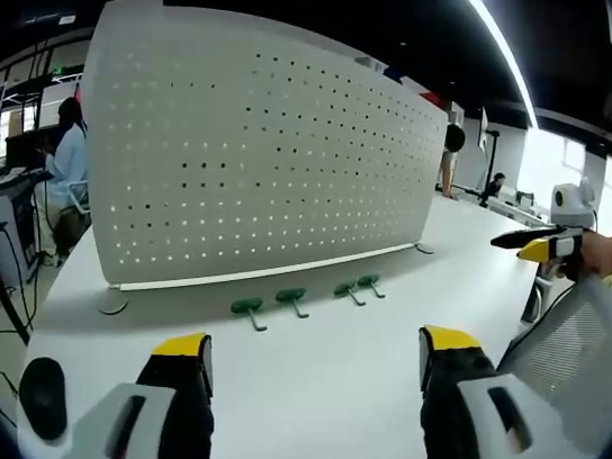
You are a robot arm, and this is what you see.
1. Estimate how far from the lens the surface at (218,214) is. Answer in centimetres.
From the lens, the surface at (218,214) is about 31.6 cm away.
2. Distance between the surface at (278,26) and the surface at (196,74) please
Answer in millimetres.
The surface at (278,26) and the surface at (196,74) sit about 3028 mm from each other.
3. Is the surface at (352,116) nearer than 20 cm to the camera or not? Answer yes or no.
no
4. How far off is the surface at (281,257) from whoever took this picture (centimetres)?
From where the picture was taken, the surface at (281,257) is about 39.9 cm away.
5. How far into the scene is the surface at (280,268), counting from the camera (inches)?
The estimated depth of the surface at (280,268) from the camera is 16.0 in.
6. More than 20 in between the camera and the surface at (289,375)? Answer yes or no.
no
